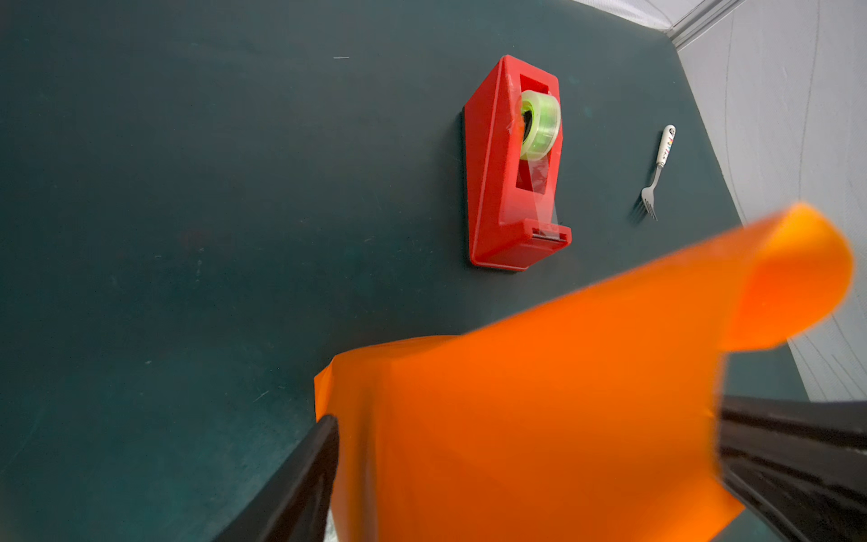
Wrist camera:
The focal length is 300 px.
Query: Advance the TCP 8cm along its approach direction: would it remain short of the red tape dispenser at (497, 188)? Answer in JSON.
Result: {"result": true}
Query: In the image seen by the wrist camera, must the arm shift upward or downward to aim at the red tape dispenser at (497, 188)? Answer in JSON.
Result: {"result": "up"}
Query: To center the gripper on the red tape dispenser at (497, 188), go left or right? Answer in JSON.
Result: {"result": "right"}
